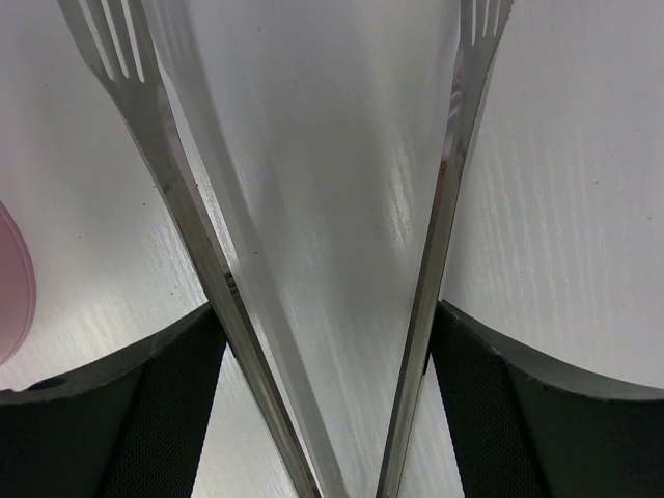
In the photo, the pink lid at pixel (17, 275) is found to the left of the gripper.
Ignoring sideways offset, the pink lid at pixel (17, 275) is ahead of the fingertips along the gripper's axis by 0.7 cm.
